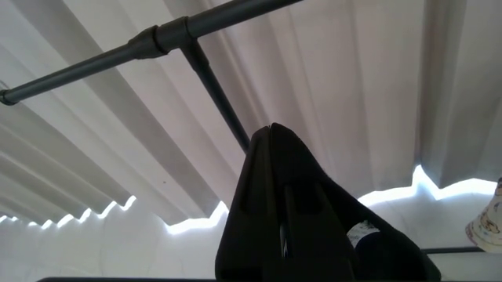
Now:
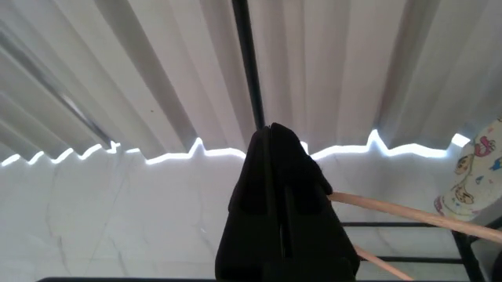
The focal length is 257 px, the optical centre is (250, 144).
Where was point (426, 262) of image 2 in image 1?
out of view
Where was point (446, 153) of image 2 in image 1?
out of view
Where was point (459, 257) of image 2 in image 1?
out of view
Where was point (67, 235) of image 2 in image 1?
out of view
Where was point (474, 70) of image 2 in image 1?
out of view
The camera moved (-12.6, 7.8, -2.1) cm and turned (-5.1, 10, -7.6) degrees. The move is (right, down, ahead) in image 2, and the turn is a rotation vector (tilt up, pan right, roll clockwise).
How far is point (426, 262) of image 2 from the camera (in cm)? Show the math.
Match in image 1: out of view, so can't triangulate
Estimated depth ≈ 102.9 cm
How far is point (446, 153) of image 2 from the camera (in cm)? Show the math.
Match in image 1: out of view, so can't triangulate
Estimated depth ≈ 125.4 cm
